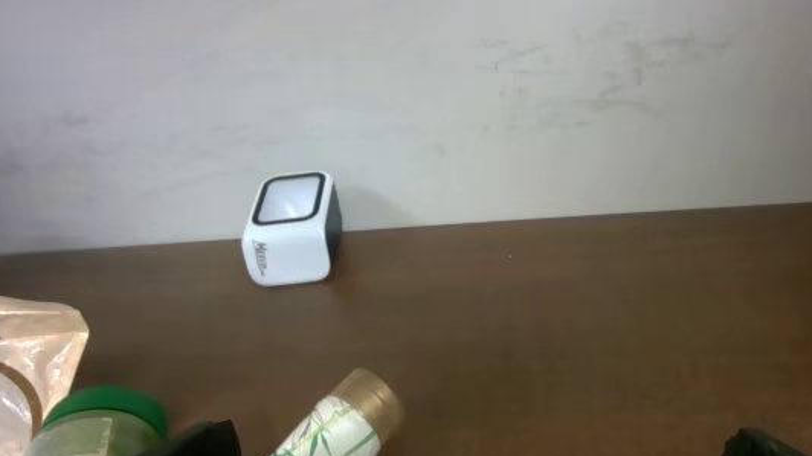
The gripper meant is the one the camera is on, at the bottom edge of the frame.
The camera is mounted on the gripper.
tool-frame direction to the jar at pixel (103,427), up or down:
down
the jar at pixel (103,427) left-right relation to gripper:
left
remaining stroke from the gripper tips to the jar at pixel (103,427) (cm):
14.3
